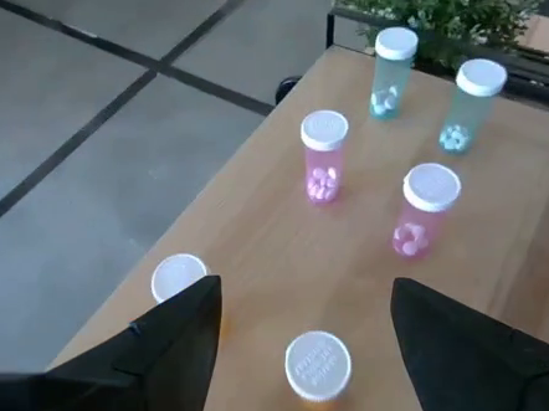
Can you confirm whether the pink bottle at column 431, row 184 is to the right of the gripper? yes
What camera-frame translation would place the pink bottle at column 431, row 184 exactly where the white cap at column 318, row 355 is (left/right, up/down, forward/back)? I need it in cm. left by 6.0, down by 7.3 and back by 4.0
